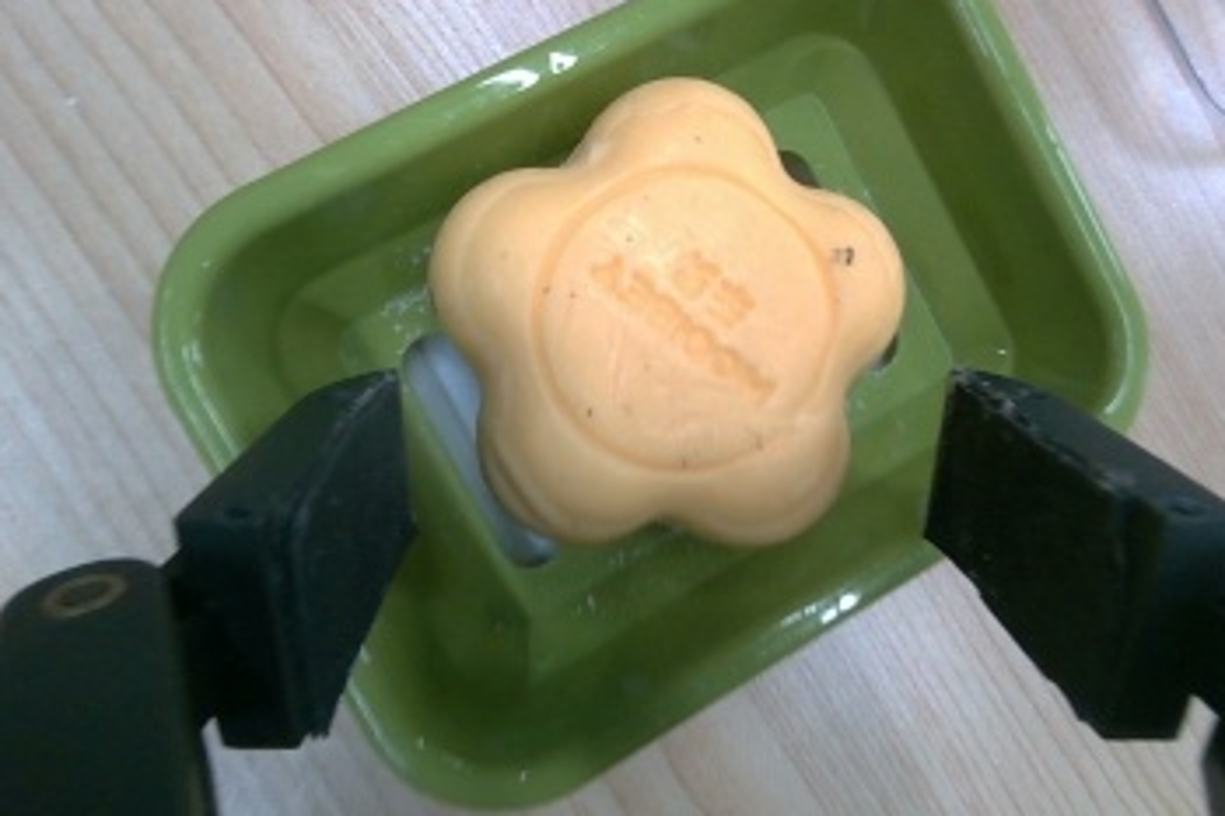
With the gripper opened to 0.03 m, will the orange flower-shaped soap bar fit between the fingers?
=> No.
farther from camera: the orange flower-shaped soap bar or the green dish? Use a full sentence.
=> Seen from the camera, of the orange flower-shaped soap bar and the green dish the further one is the green dish.
